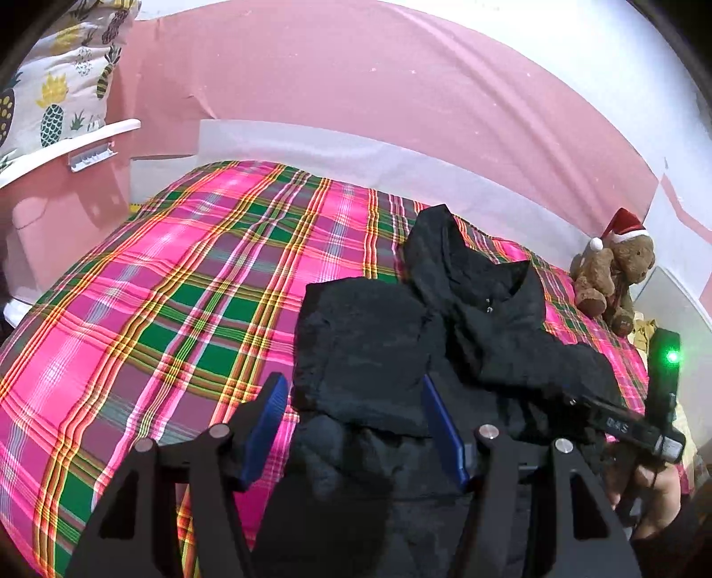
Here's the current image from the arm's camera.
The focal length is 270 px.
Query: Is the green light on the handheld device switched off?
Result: No, the green light is glowing.
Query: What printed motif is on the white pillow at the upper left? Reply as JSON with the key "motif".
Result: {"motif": "pineapples"}
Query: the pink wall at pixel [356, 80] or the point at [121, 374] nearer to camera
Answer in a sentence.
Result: Of the pink wall at pixel [356, 80] and the point at [121, 374], the lower depth value goes to the point at [121, 374].
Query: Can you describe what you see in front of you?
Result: A black garment is spread out on a bed with a bright, multicoloured checked cover, against a pink and white wall. Two brown teddy bears sit at the right, and a patterned pillow rests on something pink and white at the upper left. Gripper fingers with blue pads reach in from the bottom, and a hand at the right holds a black device.
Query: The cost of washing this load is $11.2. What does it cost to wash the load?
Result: $11.2
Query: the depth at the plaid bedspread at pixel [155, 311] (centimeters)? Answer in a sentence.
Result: The camera sees the plaid bedspread at pixel [155, 311] at a depth of 25.8 cm.
